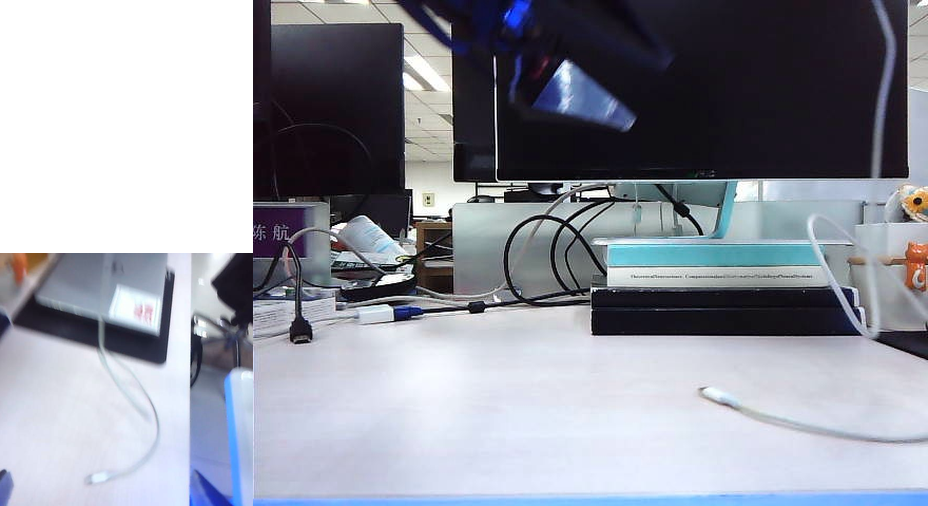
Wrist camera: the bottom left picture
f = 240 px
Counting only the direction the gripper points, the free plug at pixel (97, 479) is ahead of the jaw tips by 13 centimeters.
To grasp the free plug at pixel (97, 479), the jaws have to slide left.
